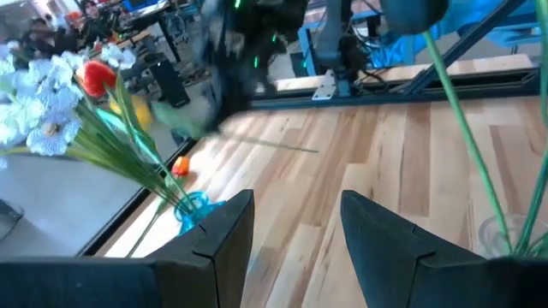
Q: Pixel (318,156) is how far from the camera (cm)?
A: about 54.9 cm
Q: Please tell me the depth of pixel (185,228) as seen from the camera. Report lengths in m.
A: about 0.350 m
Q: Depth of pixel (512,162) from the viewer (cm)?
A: about 40.6 cm
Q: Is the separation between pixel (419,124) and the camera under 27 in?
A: yes
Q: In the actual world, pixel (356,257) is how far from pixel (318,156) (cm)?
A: about 46.2 cm
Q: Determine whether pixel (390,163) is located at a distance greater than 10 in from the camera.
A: yes
